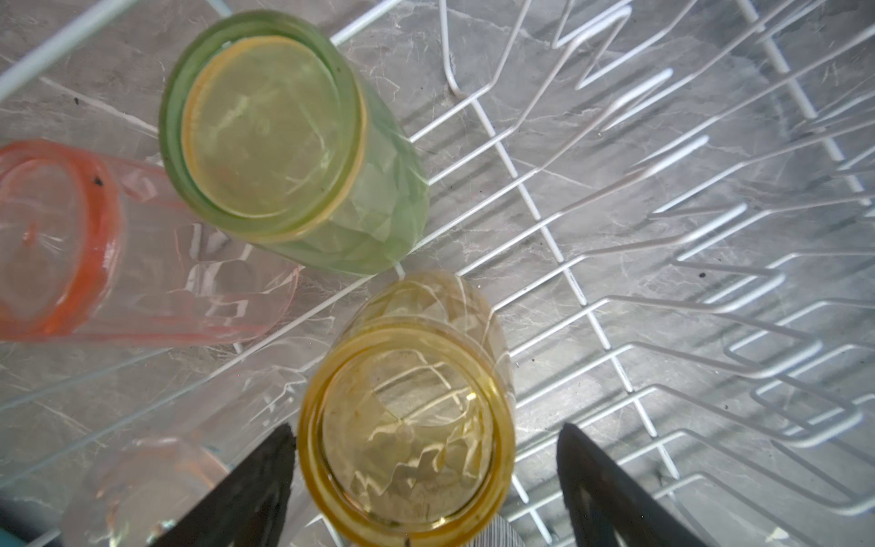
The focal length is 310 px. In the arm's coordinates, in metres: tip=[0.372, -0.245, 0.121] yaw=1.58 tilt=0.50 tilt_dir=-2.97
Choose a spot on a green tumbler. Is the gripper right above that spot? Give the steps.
Green tumbler: pixel (284, 137)
Spot straight below the gripper: (424, 445)
Offset right in the image ≈ -0.039 m
Offset up in the image ≈ 0.086 m
Image right, in the arm's axes = (cos(yaw), sin(yaw)) = (cos(1.58), sin(1.58)) = (-0.009, 1.000)
Image up, in the arm's axes = (-sin(yaw), cos(yaw)) = (-1.000, -0.009)
Move = offset right · image right + offset up · image up = -0.039 · (-0.009, 1.000) + 0.086 · (-1.000, -0.009) = (-0.086, -0.040) m
Target = tip + move = (0.372, -0.245) + (-0.086, -0.040) = (0.286, -0.285) m
Length of the move = √((-0.086)² + (-0.040)²) = 0.095 m
Lined up (within 0.02 m)? 0.095 ≥ 0.02, so no
